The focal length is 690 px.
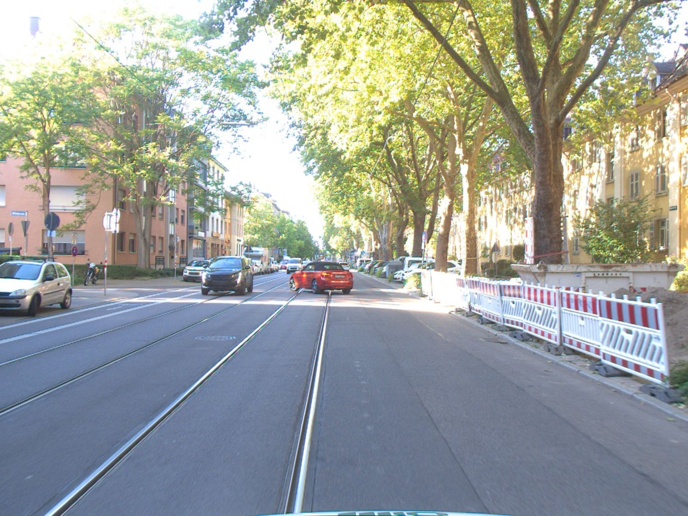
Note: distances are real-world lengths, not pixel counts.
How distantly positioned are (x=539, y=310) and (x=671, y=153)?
87.4 ft

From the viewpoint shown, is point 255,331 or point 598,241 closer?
point 255,331

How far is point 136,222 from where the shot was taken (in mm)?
53804

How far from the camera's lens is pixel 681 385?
27.0 feet

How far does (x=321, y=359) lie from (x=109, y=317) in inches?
372

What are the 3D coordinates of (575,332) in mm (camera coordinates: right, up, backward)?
(3974, -1220, -11842)

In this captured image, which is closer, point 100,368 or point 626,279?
point 100,368

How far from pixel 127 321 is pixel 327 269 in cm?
1564

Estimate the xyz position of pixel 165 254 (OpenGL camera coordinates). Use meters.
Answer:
(-16.15, 0.32, -63.25)

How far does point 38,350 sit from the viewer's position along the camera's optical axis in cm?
1139

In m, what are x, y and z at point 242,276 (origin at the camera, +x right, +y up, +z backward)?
(-4.39, -0.75, -30.08)

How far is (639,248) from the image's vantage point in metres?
36.7

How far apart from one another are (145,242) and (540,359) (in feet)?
131

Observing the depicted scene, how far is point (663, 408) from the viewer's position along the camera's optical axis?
7.84m

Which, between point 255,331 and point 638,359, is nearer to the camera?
point 638,359

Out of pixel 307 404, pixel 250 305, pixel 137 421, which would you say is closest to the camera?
pixel 137 421

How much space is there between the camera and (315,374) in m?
9.51

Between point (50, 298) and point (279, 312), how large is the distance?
6.58 m

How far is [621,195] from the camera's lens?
142 ft

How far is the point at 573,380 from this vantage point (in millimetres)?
9639

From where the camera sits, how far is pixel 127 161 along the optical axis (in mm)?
41215

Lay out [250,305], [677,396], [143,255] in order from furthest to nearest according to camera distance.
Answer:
1. [143,255]
2. [250,305]
3. [677,396]

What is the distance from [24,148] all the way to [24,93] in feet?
13.4
